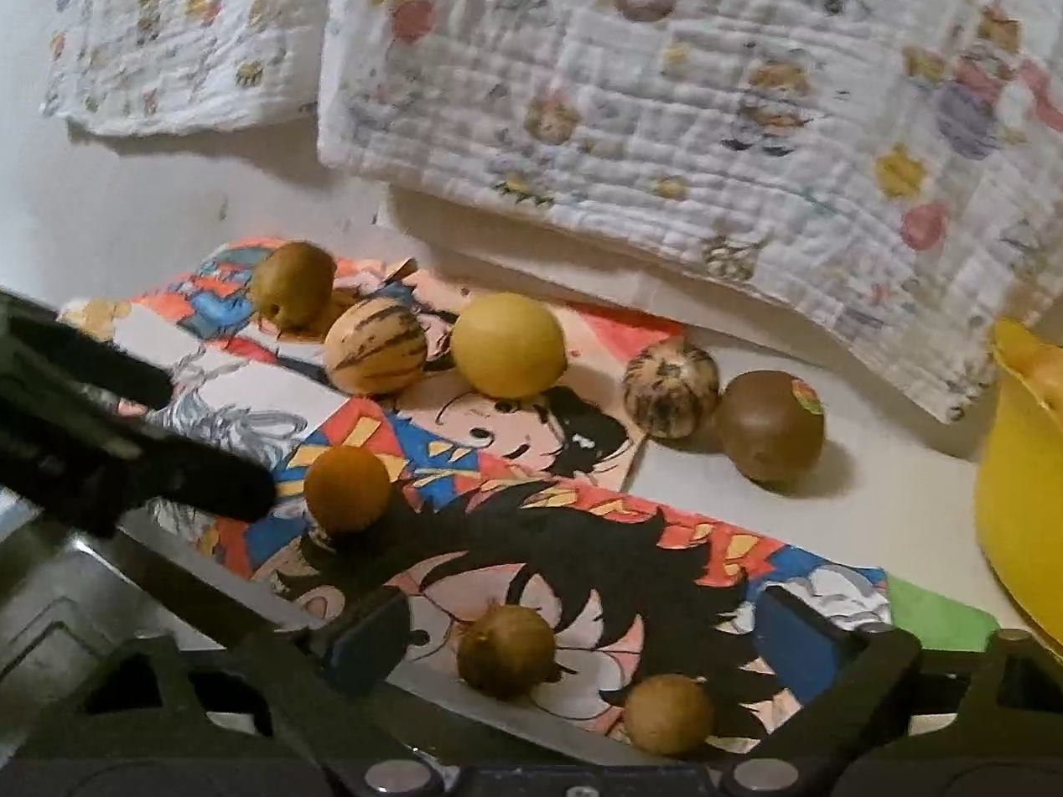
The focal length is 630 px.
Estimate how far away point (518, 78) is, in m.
0.311
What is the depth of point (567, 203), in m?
0.343
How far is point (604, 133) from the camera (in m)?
0.318
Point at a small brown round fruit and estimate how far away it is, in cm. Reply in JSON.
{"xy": [508, 651], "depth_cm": 17.0}
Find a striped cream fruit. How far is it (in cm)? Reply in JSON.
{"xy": [377, 341], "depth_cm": 28.4}
